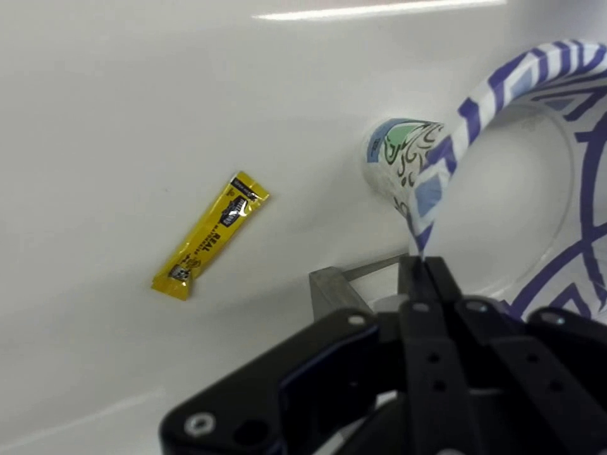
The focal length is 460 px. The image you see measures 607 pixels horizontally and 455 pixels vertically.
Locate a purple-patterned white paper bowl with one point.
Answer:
(531, 183)

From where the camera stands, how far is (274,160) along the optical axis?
0.35 meters

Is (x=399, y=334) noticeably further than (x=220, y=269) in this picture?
No

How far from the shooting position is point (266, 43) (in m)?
0.32

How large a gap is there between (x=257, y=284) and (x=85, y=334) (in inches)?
5.11

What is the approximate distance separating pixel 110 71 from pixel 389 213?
236mm

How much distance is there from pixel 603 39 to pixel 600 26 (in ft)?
0.04

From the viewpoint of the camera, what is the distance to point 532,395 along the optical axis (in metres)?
0.08

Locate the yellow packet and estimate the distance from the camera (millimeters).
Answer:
(210, 235), 353 millimeters

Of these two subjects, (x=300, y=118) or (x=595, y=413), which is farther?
(x=300, y=118)

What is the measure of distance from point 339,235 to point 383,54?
149 millimetres

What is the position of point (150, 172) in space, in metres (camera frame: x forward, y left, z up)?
(0.324, 0.102, 0.037)

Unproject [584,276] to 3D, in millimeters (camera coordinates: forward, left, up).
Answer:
(228, -145, -25)

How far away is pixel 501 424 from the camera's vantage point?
0.277ft

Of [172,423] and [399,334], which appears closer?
[172,423]

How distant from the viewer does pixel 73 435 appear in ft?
1.26

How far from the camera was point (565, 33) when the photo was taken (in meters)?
0.39

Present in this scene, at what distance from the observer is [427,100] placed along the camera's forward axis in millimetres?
371

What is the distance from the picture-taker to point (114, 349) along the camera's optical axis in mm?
367
